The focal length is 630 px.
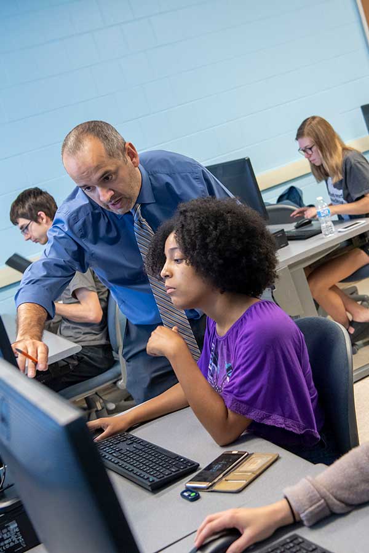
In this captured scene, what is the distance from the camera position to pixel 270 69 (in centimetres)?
507

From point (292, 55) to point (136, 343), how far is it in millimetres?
3900

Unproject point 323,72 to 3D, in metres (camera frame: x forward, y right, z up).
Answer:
(5.27, 1.16, 1.70)

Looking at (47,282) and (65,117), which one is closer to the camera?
(47,282)

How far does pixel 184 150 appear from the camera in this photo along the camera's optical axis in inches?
189

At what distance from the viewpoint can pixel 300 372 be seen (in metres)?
1.38

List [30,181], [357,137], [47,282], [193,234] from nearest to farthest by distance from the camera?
[193,234] → [47,282] → [30,181] → [357,137]

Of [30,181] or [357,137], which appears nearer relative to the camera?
[30,181]

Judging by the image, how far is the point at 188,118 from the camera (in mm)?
4809

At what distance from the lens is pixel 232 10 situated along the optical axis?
194 inches

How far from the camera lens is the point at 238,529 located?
3.25ft

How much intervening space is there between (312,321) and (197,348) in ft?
1.43

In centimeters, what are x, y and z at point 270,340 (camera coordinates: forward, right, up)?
(138, 19, -14)

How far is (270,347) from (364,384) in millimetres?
1965

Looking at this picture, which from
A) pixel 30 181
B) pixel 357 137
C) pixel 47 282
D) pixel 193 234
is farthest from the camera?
pixel 357 137

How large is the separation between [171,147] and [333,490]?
4.00 meters

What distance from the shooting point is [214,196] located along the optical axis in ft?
5.92

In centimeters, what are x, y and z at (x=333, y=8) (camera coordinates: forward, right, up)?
(530, 125, 225)

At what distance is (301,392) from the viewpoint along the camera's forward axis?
1.38 metres

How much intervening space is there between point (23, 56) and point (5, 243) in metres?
1.29

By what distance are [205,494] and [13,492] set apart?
16.3 inches

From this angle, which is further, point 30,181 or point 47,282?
point 30,181

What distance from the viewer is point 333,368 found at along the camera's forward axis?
4.69 ft
